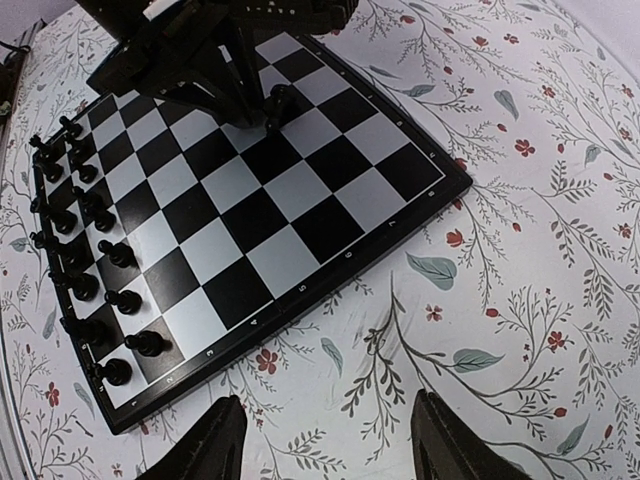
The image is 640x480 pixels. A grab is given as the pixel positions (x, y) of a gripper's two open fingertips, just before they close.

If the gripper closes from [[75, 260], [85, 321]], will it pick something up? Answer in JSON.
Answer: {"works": false, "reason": "blocked"}

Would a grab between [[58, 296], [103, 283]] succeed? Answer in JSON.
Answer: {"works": true}

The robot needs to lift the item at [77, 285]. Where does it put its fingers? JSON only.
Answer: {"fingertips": [[54, 298], [108, 271]]}

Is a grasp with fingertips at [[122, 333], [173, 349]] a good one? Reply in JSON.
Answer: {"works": true}

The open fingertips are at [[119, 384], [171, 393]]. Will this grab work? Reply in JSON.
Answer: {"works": false, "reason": "misses"}

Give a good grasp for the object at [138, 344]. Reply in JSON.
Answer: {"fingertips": [[114, 337], [181, 351]]}

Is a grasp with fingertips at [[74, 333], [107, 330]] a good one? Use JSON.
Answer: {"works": true}

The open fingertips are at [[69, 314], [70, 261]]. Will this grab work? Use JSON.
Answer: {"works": false, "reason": "misses"}

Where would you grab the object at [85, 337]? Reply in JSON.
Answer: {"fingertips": [[86, 307], [97, 352]]}

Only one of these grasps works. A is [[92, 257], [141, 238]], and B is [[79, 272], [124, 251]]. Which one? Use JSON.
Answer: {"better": "A", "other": "blocked"}

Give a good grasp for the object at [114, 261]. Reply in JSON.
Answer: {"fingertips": [[93, 261], [141, 243]]}

